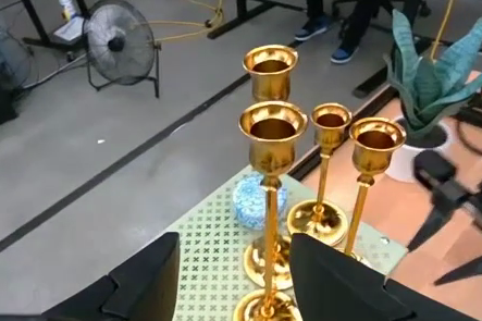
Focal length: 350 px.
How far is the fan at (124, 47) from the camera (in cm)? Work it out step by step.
Real span ≈ 47.7 cm
Edge pixels: (87, 46), (159, 49)
Span in pixels = √((159 − 87)² + (49 − 46)²) = 72 px
Distance = focal length × real span / span in pixels = 350 × 47.7 / 72 = 231.9 cm
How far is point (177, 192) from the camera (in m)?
1.841
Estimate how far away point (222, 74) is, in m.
2.527
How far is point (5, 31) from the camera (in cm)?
258.7
